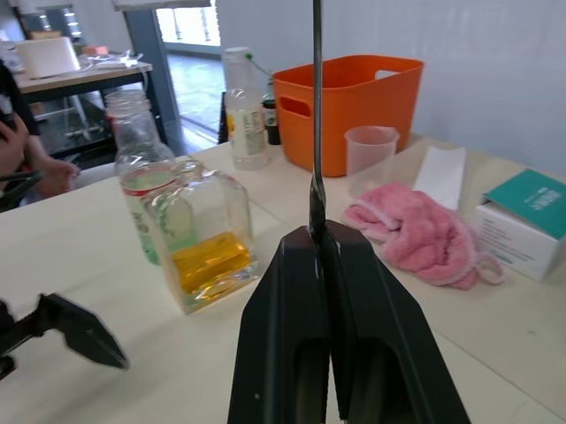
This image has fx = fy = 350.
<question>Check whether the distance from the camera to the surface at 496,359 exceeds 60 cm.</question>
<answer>no</answer>
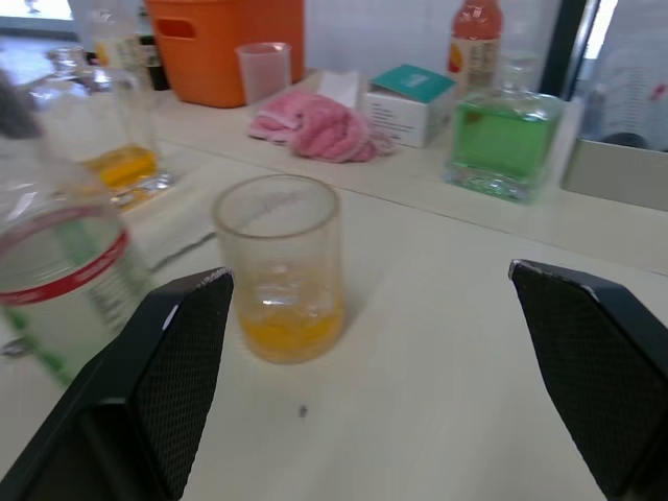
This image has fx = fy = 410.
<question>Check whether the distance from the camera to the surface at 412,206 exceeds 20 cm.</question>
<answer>yes</answer>
